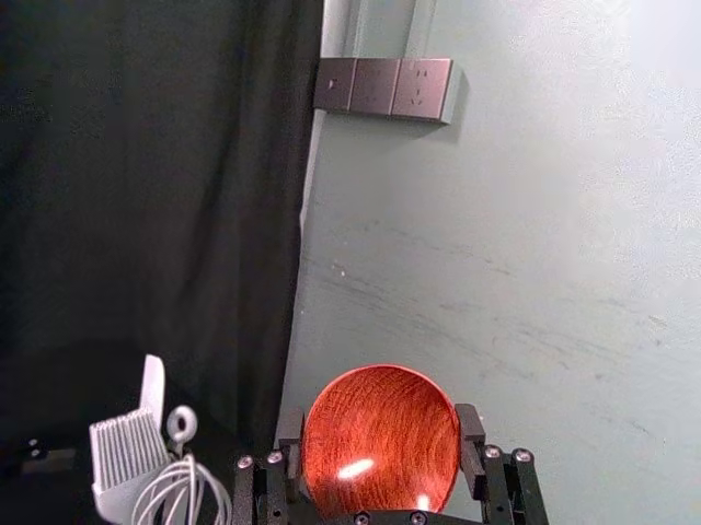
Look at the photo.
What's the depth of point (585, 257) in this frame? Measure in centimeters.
Roughly 57.2 cm.

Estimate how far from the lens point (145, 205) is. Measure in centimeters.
Roughly 72.3 cm.

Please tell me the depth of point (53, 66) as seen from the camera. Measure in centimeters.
Roughly 58.7 cm.

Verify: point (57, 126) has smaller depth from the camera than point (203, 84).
Yes.

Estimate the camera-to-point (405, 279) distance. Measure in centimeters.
Roughly 74.4 cm.

